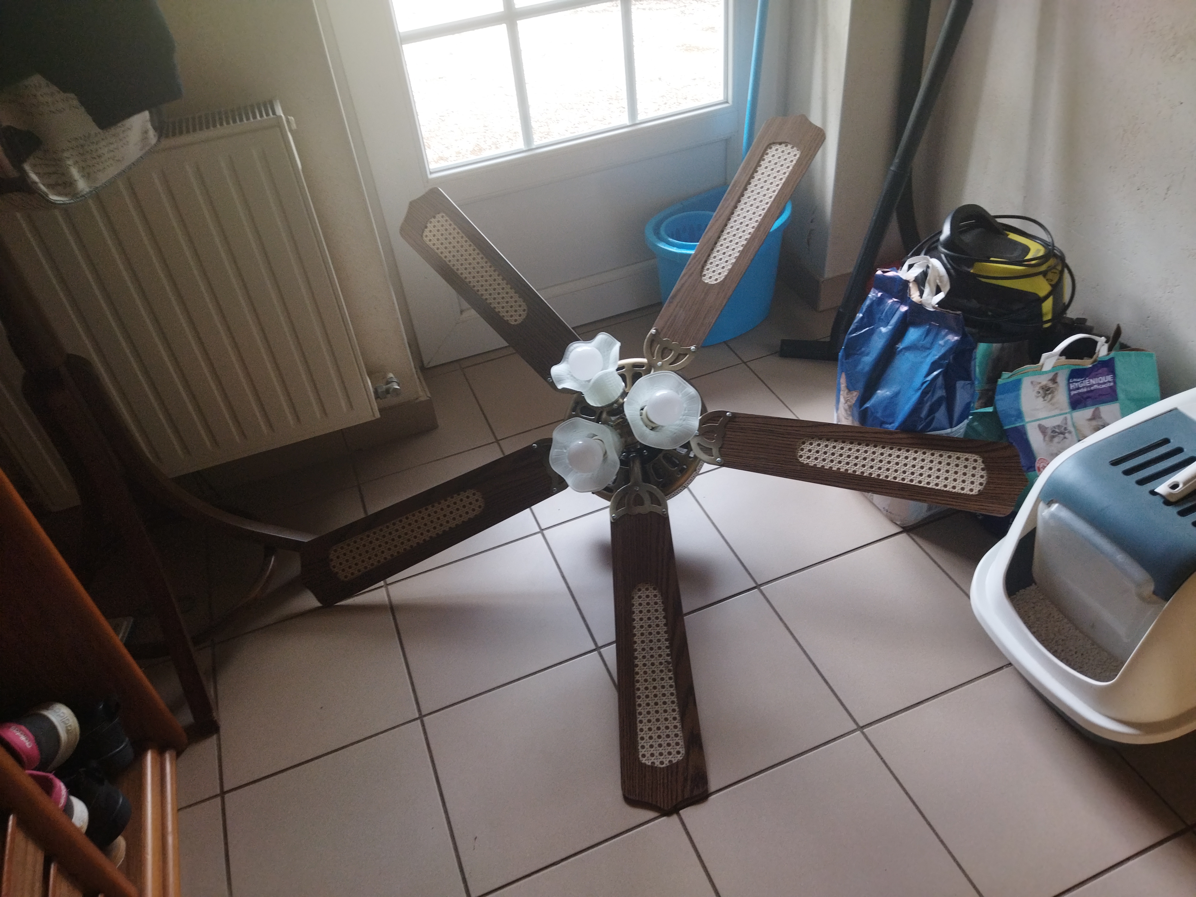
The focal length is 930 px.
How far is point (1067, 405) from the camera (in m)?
1.637
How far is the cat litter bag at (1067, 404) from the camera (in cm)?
170.7
